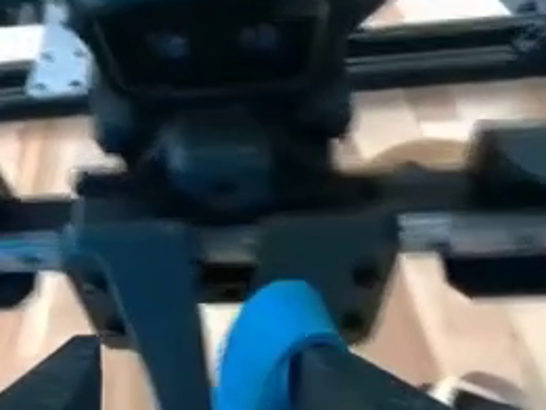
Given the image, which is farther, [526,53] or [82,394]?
[526,53]

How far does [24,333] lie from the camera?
15.14 inches

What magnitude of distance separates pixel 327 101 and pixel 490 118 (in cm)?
42.9

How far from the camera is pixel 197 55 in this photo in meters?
0.139

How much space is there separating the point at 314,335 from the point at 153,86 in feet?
0.232

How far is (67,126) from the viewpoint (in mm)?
551

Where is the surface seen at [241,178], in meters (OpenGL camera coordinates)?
(-0.008, 0.006, -0.155)

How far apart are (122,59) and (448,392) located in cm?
25.8

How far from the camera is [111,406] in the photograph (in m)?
0.349

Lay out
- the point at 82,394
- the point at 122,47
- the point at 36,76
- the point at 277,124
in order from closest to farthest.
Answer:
the point at 82,394
the point at 122,47
the point at 277,124
the point at 36,76

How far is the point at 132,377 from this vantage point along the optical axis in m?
0.364

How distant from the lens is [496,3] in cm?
69.6

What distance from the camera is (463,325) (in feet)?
1.325

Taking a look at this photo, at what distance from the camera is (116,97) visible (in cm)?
15.5

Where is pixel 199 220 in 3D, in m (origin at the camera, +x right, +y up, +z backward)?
(-0.017, -0.004, -0.159)

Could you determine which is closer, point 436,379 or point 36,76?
point 436,379

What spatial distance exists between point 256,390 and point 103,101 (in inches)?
3.17

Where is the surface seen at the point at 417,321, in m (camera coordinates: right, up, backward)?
(0.080, -0.067, -0.404)

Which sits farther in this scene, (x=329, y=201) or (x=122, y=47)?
(x=329, y=201)

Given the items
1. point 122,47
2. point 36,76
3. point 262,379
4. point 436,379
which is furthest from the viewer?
point 36,76

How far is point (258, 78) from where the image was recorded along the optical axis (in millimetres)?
152

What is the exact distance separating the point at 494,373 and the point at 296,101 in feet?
0.887
